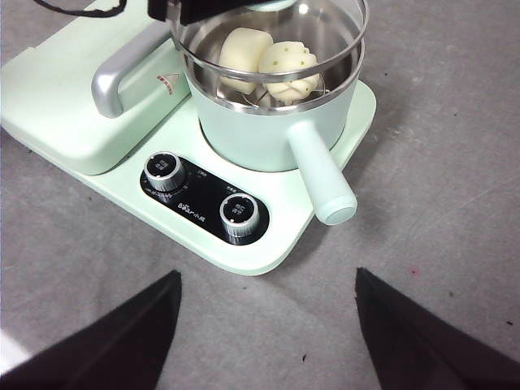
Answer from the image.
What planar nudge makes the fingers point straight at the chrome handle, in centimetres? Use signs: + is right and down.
(-13.8, -5.2)
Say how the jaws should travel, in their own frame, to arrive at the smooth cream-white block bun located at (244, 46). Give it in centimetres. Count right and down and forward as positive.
(-2.0, -7.6, 25.6)
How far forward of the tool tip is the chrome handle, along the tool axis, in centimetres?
23.5
